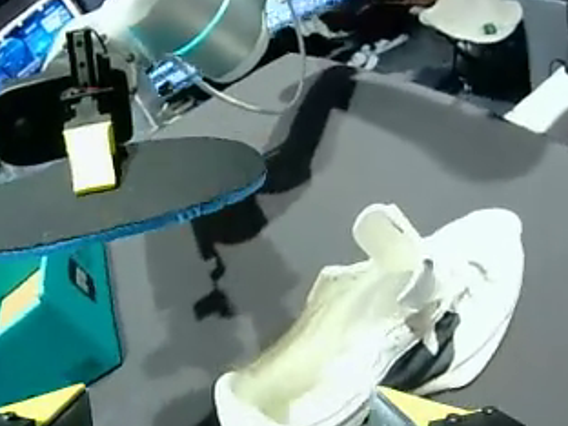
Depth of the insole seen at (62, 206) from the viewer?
The insole seen at (62, 206) sits about 15.6 cm away.
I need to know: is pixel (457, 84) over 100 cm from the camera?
Yes
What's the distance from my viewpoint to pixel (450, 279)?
Maybe 24.7 cm.
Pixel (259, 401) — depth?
It's roughly 22.4 cm from the lens.
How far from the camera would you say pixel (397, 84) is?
It's roughly 65.3 cm from the lens.
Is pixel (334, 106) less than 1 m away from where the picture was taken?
Yes
